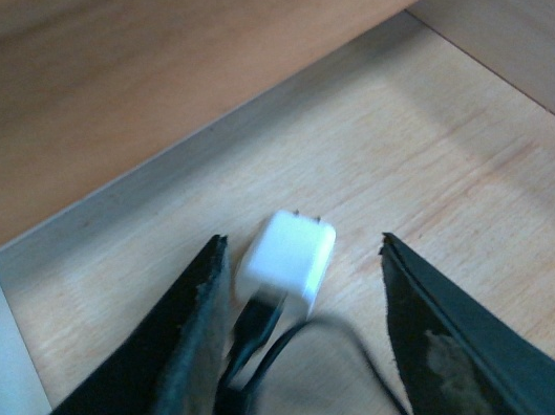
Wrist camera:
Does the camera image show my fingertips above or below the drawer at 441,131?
Below
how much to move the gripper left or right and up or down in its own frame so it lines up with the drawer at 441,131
Right 113 millimetres; down 47 millimetres
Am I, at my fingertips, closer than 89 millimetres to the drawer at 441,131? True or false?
False
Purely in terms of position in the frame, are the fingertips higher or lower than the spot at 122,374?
Higher
